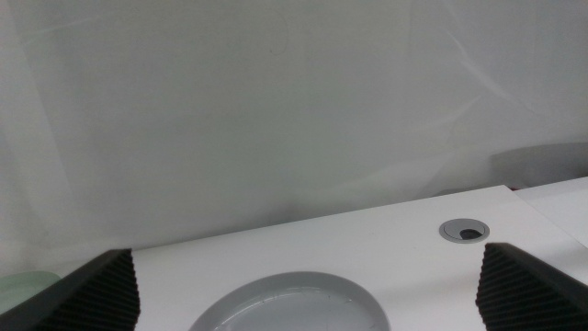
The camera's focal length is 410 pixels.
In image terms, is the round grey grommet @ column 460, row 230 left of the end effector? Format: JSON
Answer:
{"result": false}
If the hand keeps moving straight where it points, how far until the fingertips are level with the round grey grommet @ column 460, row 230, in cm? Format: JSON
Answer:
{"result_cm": 35.9}
